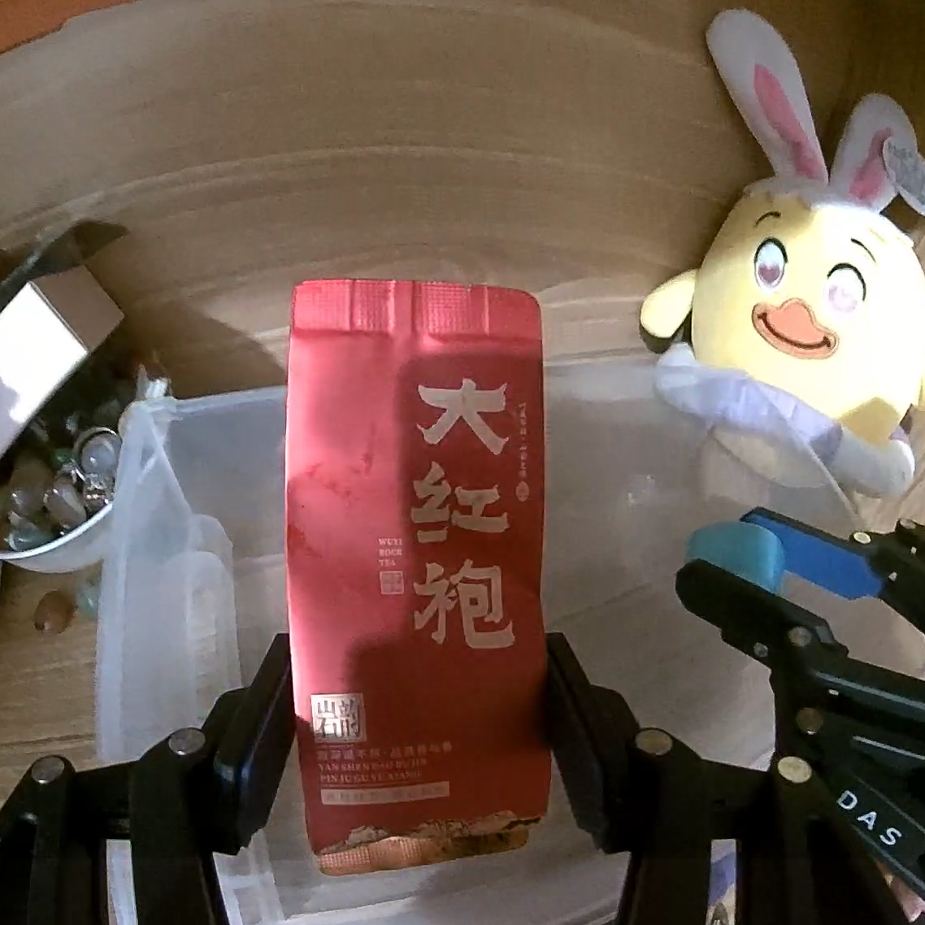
A grasp on the flat red foil tea pouch requires a jaw opening of about 5 centimetres.
The z-distance from the camera to the flat red foil tea pouch is 10 centimetres.
